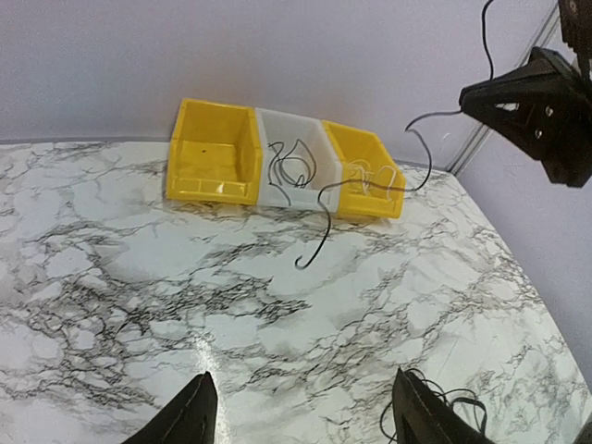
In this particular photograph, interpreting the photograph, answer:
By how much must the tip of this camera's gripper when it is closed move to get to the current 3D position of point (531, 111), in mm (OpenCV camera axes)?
(162, -136, 77)

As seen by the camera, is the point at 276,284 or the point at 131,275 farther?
the point at 276,284

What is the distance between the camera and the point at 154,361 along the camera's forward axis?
26.0 centimetres

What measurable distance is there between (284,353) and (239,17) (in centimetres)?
46.4

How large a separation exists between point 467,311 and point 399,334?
0.159 metres

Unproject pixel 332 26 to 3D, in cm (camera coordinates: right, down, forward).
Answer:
(5.0, -33.3, 44.2)

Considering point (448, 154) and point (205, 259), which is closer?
point (205, 259)

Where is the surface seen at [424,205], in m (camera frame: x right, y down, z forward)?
(0.252, -0.046, 0.611)

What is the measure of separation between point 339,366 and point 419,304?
17.0 cm

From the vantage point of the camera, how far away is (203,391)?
0.270ft

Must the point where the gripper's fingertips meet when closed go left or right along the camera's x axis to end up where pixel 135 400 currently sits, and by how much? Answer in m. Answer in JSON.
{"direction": "left", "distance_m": 0.153}

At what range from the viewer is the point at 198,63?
16.86 inches

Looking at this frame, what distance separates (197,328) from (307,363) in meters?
0.122

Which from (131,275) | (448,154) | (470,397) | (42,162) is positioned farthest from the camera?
(448,154)

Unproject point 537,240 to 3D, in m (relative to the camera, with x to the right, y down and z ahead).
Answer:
(0.564, 0.031, 0.601)

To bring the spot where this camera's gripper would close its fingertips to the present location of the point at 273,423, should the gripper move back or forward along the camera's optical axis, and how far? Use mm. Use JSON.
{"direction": "forward", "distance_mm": 165}

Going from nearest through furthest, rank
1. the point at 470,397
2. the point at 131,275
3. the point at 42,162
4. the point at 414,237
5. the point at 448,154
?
the point at 131,275
the point at 470,397
the point at 42,162
the point at 414,237
the point at 448,154

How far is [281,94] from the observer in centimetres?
52.0

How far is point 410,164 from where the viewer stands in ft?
2.375

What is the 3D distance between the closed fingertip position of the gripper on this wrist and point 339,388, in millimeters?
244

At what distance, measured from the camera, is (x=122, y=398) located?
0.224m

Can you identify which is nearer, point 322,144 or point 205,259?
point 205,259

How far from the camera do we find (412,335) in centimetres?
38.1

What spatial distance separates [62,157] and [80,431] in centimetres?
39.1

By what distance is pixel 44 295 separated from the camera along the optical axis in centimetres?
25.2

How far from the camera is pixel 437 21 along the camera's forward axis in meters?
0.470

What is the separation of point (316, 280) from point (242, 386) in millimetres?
167
